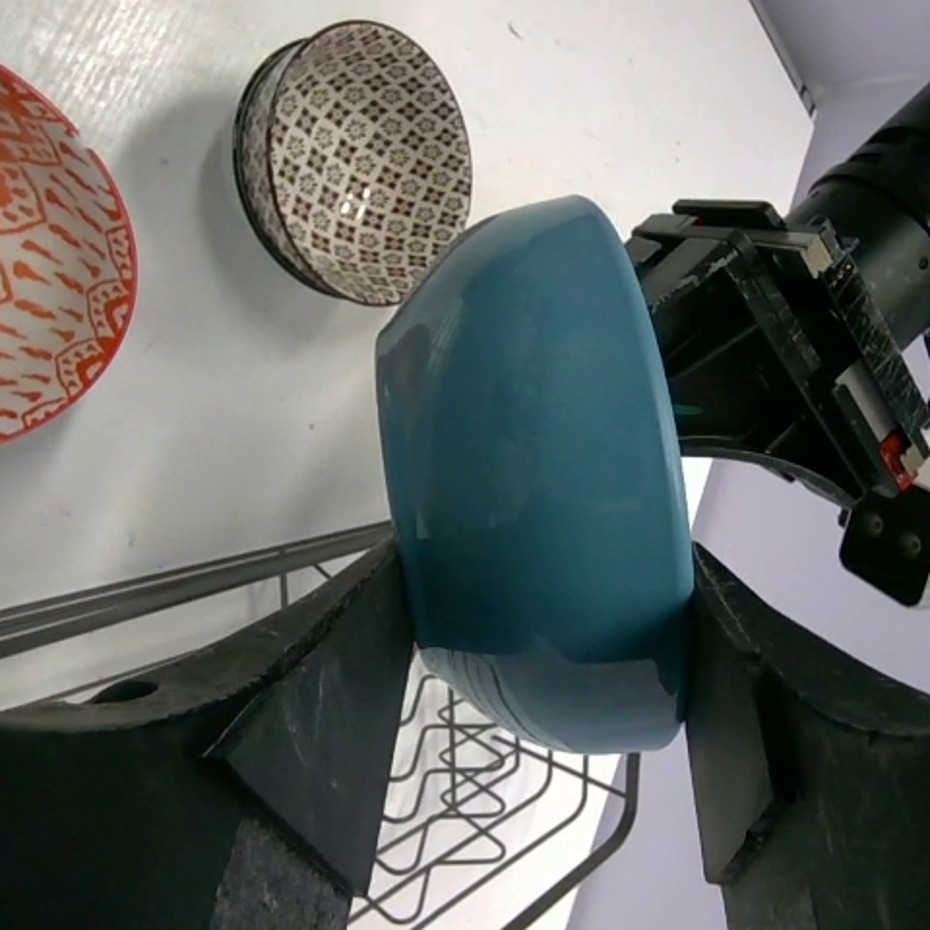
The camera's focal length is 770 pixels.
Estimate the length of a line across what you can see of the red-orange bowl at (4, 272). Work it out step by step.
Real span ≈ 9.8 cm
Opposite edges: (36, 90), (36, 427)
Span in the image = 427 - 90 = 337 px
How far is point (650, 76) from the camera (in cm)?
58.2
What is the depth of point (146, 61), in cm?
32.3
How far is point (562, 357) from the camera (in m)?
0.117
